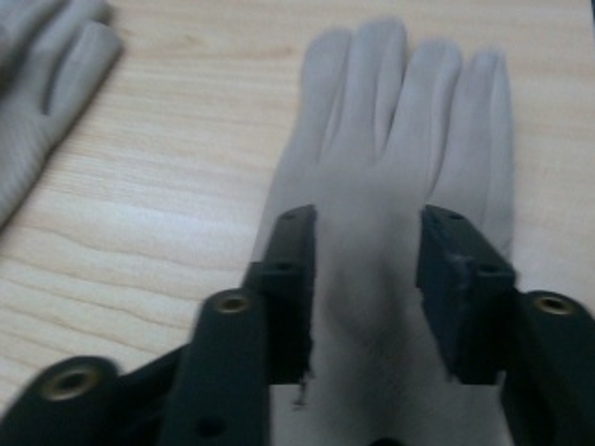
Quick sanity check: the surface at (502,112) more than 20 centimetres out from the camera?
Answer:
no
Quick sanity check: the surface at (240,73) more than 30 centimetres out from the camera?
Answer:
no
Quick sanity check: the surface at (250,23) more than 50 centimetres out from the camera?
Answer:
no
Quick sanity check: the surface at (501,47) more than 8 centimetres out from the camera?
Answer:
yes
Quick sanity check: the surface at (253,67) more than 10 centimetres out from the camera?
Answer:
yes
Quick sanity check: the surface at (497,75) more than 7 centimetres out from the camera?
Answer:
yes
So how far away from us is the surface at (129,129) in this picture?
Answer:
The depth is 18.0 centimetres.
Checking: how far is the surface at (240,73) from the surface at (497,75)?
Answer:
roughly 11.4 centimetres
